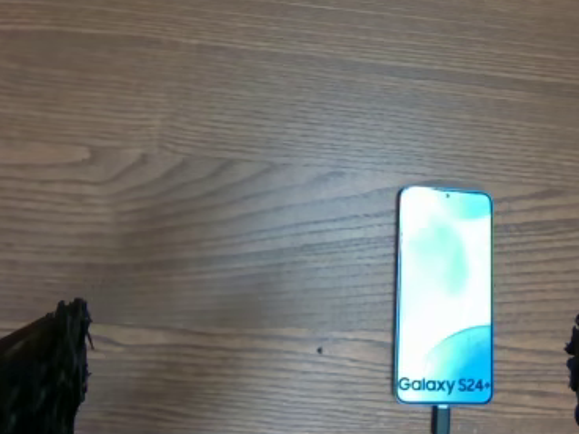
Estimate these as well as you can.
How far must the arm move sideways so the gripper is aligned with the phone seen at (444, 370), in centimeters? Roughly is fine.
Right by 8 cm.
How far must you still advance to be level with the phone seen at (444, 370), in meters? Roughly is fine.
Approx. 0.20 m.
